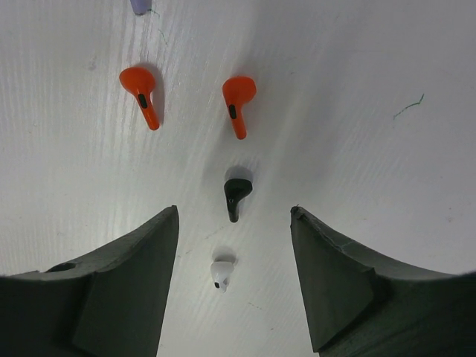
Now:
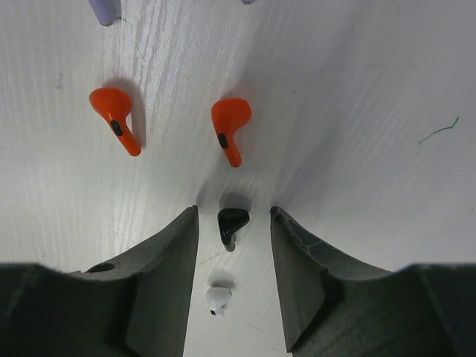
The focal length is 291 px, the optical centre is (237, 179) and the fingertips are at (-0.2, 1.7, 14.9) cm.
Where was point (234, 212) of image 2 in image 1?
[239, 182]
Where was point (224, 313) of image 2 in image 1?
[226, 289]
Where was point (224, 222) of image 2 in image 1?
[230, 190]
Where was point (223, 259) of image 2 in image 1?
[227, 232]
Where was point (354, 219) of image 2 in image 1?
[343, 189]
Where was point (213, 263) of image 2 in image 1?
[218, 237]
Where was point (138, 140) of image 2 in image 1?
[158, 115]
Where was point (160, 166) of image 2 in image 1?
[174, 140]
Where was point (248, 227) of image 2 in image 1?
[251, 198]
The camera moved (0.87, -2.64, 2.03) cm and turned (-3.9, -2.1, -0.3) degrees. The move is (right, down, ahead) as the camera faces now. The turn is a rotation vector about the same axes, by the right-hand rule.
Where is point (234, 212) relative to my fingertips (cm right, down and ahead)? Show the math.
Match in image 1: (239, 182)
Lens distortion: small
Corrected for the turn = (239, 182) rotated by (3.9, 2.1, 0.3) degrees = (250, 162)
Shift in y = 162 - 212 = -50 px
Pixels from centre = 162 - 179 = -17 px
Depth = (focal length × move down - pixels from centre × move ahead) / shift = (291 × (-2.64) - (-17) × 2.03) / (-50) = (-768.24 - (-34.51)) / (-50) = -733.73 / (-50) = 14.7 cm
Right of the camera = (x - centre x) × depth / focal length = (234 - 237) × 14.7 / 291 = -0.2 cm
Down from the camera = (y - centre y) × depth / focal length = (212 - 179) × 14.7 / 291 = 1.7 cm
Offset = (right, down, depth) - fingertips = (-0.2, 1.7, 14.7) - (-0.2, 1.7, 14.9) = (0.0, 0.0, -0.2) cm
Between the fingers? yes
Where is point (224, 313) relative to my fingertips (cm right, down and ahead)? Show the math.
Match in image 1: (226, 289)
Lens distortion: small
Corrected for the turn = (226, 289) rotated by (3.9, 2.1, 0.3) degrees = (236, 267)
Shift in y = 267 - 313 = -46 px
Pixels from centre = 267 - 179 = 88 px
Depth = (focal length × move down - pixels from centre × move ahead) / shift = (291 × (-2.64) - 88 × 2.03) / (-46) = (-768.24 - 178.64) / (-46) = -946.88 / (-46) = 20.6 cm
Right of the camera = (x - centre x) × depth / focal length = (224 - 237) × 20.6 / 291 = -0.9 cm
Down from the camera = (y - centre y) × depth / focal length = (313 - 179) × 20.6 / 291 = 9.5 cm
Offset = (right, down, depth) - fingertips = (-0.9, 9.5, 20.6) - (-0.2, 1.7, 14.9) = (-0.7, 7.8, 5.7) cm
Between the fingers? no
